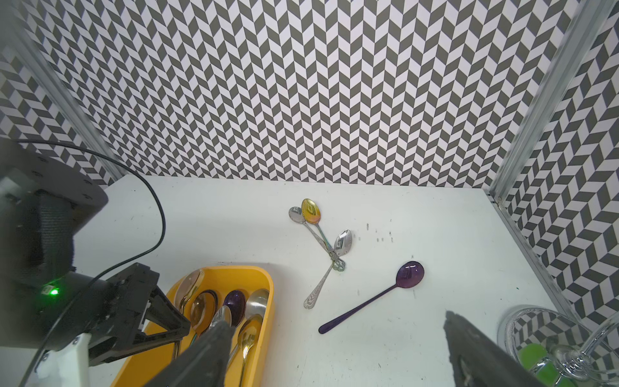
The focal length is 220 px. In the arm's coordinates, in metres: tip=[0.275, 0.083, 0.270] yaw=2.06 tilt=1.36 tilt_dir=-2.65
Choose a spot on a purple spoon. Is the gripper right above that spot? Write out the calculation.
Purple spoon: at (368, 302)
Where the gripper would land: below the image
Offset right in the image: about 0.069 m
Offset up in the image: about 0.149 m
Image right, in the arm's axes = (cos(yaw), sin(yaw)) = (cos(2.06), sin(2.06)) = (-0.470, 0.883)
Image up, in the arm's axes = (-sin(yaw), cos(yaw)) = (-0.883, -0.470)
Move = offset right * image right + offset up * image up = 0.069 * (-0.470, 0.883) + 0.149 * (-0.883, -0.470) = (-0.164, -0.009) m
Goal = tip + move = (0.275, 0.083) + (-0.164, -0.009) = (0.111, 0.074) m
Distance to move = sqrt((-0.164)^2 + (-0.009)^2) = 0.164 m
Lined up (within 0.02 m)? 0.164 >= 0.02, so no
